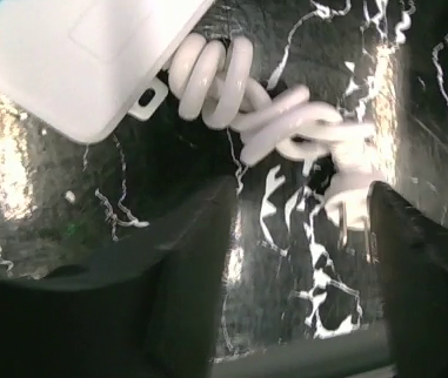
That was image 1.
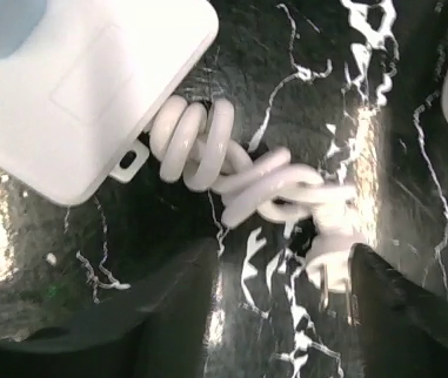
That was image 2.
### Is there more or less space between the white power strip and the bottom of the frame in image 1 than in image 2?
more

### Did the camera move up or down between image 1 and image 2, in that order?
up

